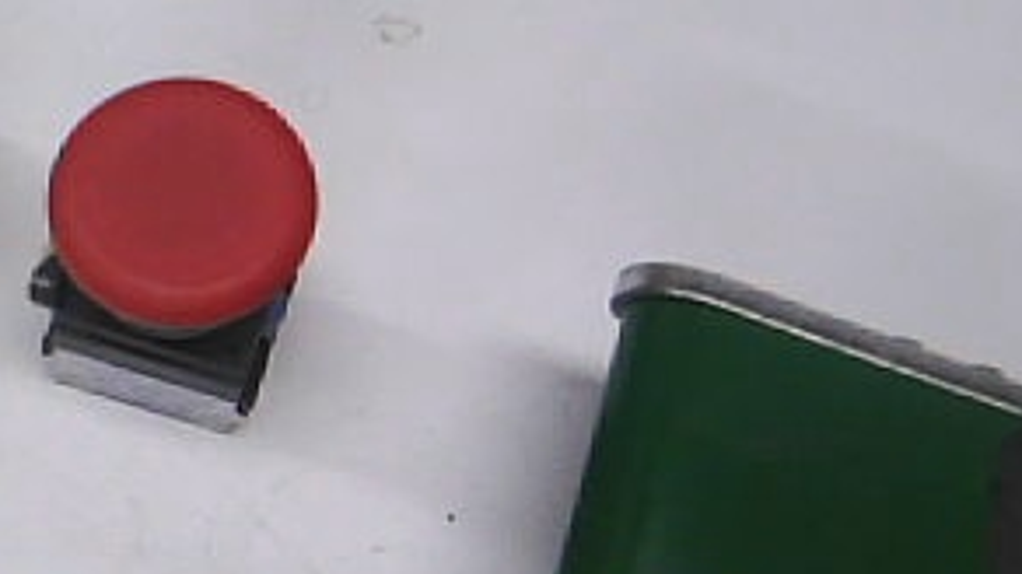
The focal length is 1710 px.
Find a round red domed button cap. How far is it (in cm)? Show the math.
Pixel: (183, 194)
Edges: (50, 204), (316, 204)
Size in the image = 316 - 50 = 266 px
Physical size ≈ 3.8 cm
Depth = focal length · physical size / size in the image = 1710 · 3.8 / 266 = 24.4 cm
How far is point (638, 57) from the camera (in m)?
0.356
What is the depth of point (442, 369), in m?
0.321
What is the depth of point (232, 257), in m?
0.244
